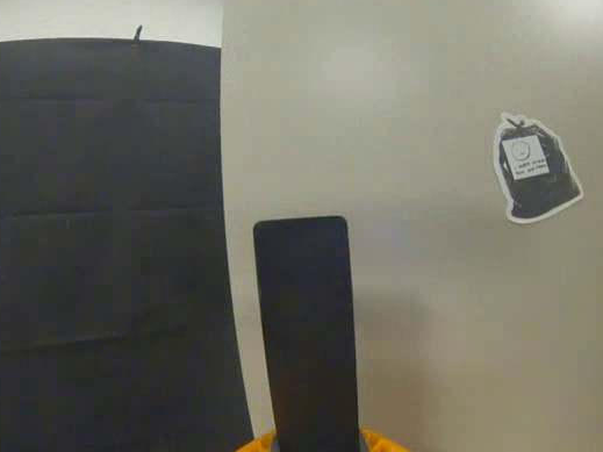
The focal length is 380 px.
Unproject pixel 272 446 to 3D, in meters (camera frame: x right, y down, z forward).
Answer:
(-0.012, 0.092, 0.118)

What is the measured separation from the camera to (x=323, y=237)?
4.81 inches

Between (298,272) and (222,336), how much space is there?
3.374 feet

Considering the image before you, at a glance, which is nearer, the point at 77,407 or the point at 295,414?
the point at 295,414

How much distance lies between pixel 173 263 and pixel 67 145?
495 millimetres

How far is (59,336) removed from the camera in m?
0.797

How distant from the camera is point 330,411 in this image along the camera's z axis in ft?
0.383

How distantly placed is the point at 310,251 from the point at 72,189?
98.9 centimetres

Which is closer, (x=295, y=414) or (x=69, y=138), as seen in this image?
(x=295, y=414)

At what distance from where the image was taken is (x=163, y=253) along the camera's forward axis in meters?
1.015

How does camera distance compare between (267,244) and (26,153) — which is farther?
(26,153)

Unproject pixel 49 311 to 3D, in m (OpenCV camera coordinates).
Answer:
(-0.649, 0.224, 0.796)

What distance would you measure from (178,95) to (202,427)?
117.5 cm

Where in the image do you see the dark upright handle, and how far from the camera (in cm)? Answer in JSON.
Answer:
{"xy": [303, 361], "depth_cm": 11.9}

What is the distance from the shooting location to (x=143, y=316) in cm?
94.7

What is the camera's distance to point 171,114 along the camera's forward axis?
43.26 inches

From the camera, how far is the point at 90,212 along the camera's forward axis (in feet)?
2.983

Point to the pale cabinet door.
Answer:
(479,222)

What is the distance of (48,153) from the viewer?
33.48 inches
